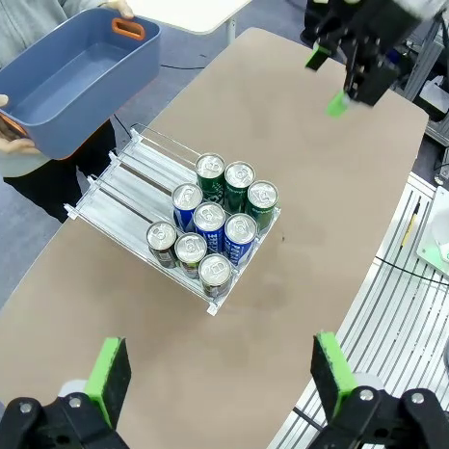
Question: Hey, how wide's the green can at pixel (263, 192) (m)?
Answer: about 0.043 m

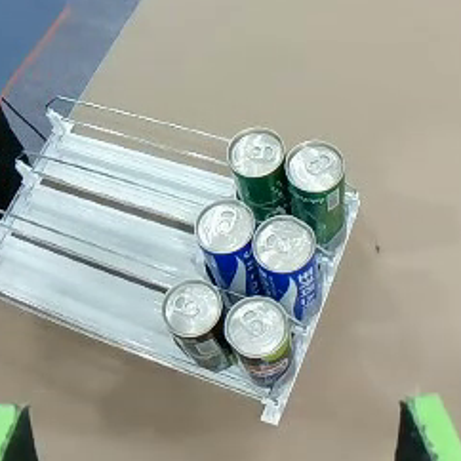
Question: Hey, how wide's the blue-and-white can at pixel (225, 223) (m)?
Answer: about 0.041 m

